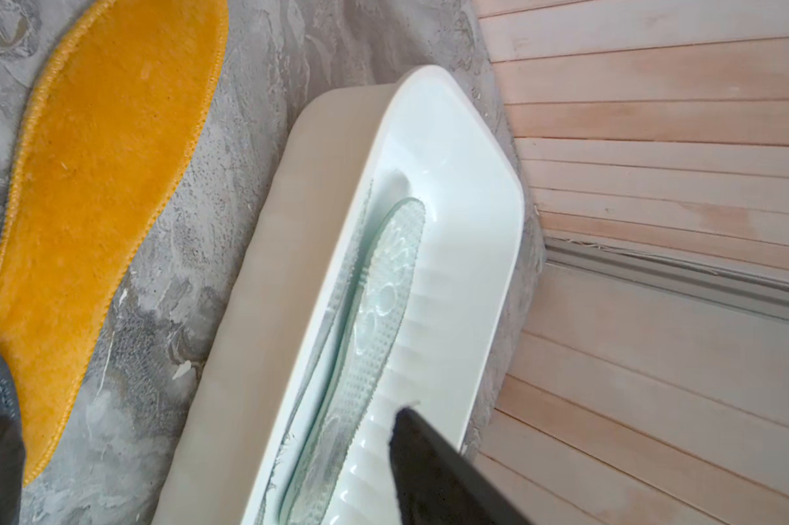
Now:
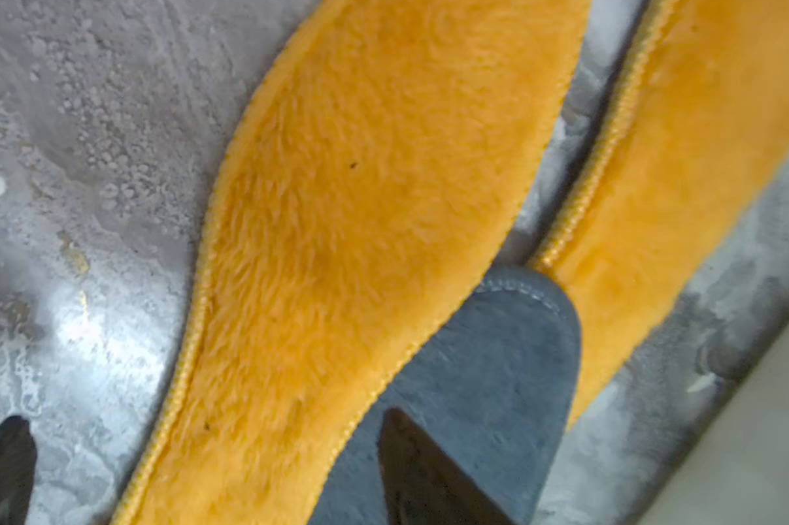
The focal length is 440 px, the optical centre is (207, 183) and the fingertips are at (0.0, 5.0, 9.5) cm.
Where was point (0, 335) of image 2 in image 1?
out of view
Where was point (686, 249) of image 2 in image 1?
[90, 290]
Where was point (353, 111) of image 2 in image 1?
out of view
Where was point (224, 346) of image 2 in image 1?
out of view
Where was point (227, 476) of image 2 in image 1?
out of view
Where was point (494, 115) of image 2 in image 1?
out of view
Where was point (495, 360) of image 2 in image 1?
out of view
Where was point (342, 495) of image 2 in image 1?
out of view
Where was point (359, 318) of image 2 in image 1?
out of view
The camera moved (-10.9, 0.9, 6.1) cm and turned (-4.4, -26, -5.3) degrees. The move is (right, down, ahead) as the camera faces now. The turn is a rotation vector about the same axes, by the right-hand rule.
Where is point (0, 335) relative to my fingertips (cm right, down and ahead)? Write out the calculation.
Same point in image 1: out of view, so can't triangulate
Estimated depth: about 10.9 cm
Right of the camera: about -5.1 cm
Down from the camera: about 3.5 cm
From the fingertips = (right, down, depth) - fingertips = (-5.1, 3.5, 10.9) - (0.0, 5.0, 9.5) = (-5.1, -1.5, 1.4) cm
Between the fingers? no
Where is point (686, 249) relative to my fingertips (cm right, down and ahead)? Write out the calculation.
Same point in image 1: (90, 290)
Lens distortion: small
With the camera's turn undone = (90, 290) rotated by (4.4, 26, 5.3) degrees = (286, 251)
Shift in x = 286 - 686 = -400 px
Pixels from centre = 286 - 207 = 79 px
Depth = (focal length * move right - pixels from centre * move ahead) / shift = (440 * (-10.9) - 79 * 6.1) / (-400) = (-4796 - 481.9) / (-400) = -5277.9 / (-400) = 13.2 cm
Right of the camera = (x - centre x) * depth / focal length = (686 - 207) * 13.2 / 440 = 14.4 cm
Down from the camera = (y - centre y) * depth / focal length = (249 - 183) * 13.2 / 440 = 2.0 cm
From the fingertips = (right, down, depth) - fingertips = (14.4, 2.0, 13.2) - (0.0, 5.0, 9.5) = (14.4, -3.0, 3.7) cm
Between the fingers? no
